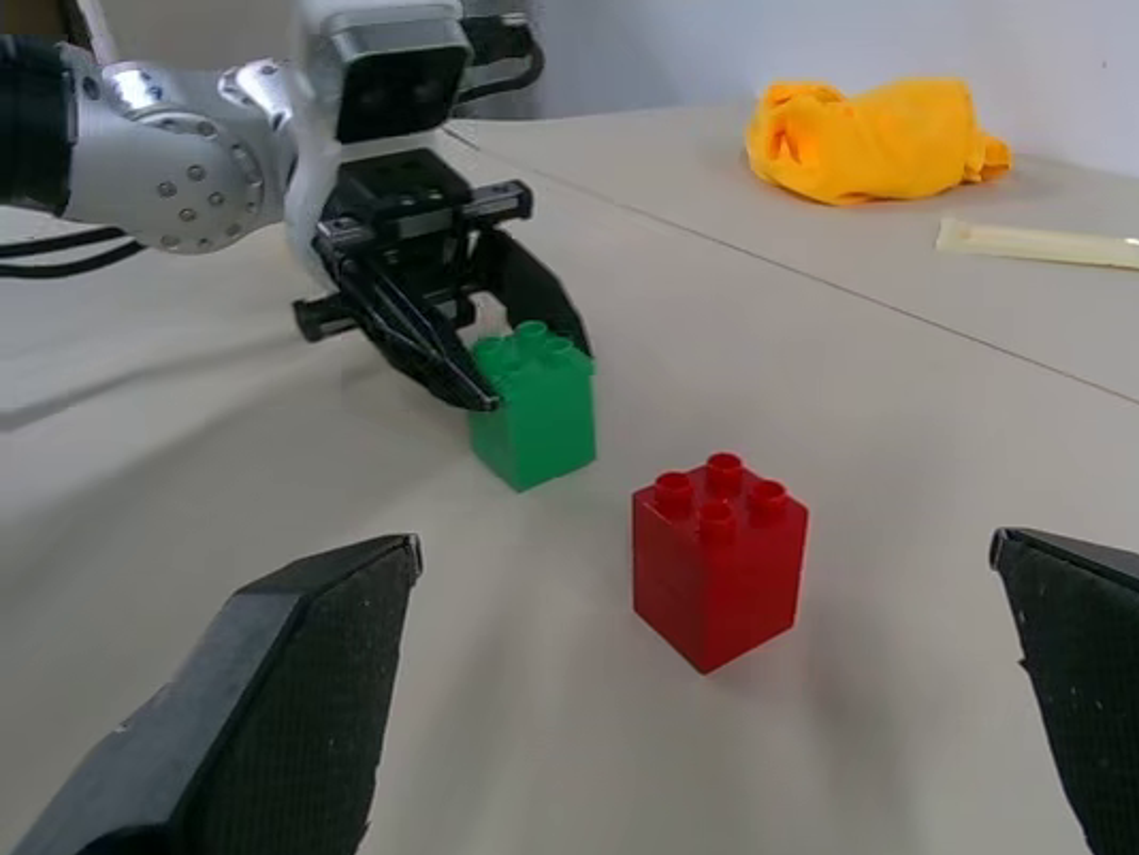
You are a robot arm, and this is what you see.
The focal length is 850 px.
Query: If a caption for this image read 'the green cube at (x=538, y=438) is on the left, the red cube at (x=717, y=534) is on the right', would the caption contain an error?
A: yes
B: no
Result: B: no
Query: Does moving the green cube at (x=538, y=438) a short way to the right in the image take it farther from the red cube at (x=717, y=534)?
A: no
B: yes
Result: A: no
